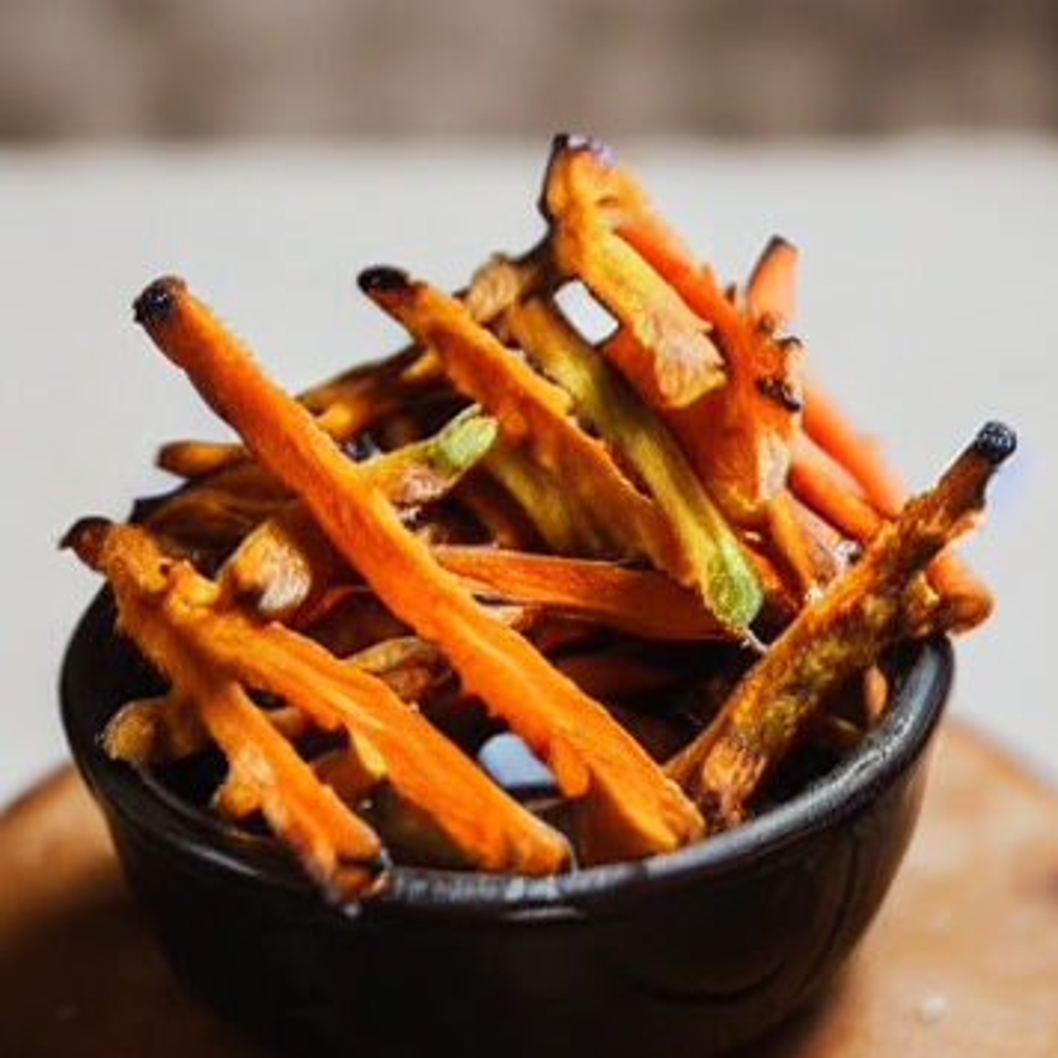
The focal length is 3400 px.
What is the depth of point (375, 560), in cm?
47.8
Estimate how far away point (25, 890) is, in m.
0.57
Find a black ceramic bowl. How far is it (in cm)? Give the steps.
Pixel: (497, 931)
Edge pixels: (150, 913), (872, 913)
Apparent size = 872 - 150 = 722 px
Actual size: about 10.2 cm
Depth = focal length * actual size / apparent size = 3400 * 10.2 / 722 = 48.0 cm
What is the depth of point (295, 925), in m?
0.47
